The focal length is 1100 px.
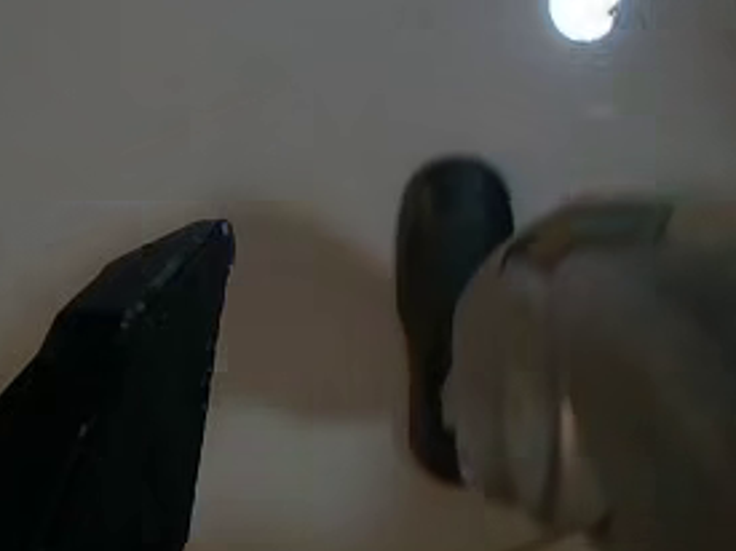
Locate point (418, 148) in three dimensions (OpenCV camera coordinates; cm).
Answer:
(2.9, -7.2, 61.3)

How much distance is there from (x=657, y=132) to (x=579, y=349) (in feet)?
1.345

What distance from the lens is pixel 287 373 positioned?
62.8 cm

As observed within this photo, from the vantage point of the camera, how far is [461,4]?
60.2 cm

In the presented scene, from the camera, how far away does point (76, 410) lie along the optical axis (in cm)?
8.2

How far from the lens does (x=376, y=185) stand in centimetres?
61.5

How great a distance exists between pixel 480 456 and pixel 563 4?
0.337 m

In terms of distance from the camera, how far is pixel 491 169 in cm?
61.0

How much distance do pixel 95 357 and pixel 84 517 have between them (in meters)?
0.013

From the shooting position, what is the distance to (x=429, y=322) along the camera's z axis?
60.9 centimetres

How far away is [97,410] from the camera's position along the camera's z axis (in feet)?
0.271

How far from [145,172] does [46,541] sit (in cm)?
54.8

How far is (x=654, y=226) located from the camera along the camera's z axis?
0.895ft

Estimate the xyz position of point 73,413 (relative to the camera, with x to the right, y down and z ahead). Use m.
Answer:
(-0.021, 0.010, 0.082)

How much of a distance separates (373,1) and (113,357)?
0.538 m

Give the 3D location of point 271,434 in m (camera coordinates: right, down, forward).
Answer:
(-0.052, 0.087, 0.633)

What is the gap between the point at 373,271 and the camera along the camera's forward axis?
622 mm
